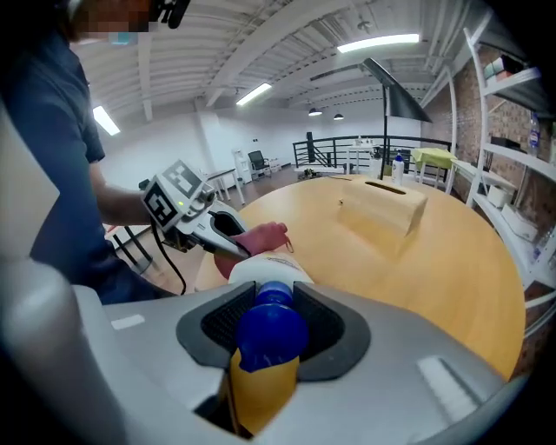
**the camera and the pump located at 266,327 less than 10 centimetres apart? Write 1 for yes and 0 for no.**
1

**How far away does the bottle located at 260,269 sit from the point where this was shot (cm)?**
12.1 centimetres

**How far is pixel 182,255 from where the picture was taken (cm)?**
168.3 centimetres

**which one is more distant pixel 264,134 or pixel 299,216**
pixel 264,134

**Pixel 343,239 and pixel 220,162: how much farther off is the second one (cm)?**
318.2 centimetres

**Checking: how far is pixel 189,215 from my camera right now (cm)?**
16.9 centimetres

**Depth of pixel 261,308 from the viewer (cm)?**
7.4 centimetres

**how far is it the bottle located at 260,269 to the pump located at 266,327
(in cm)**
6.0 centimetres

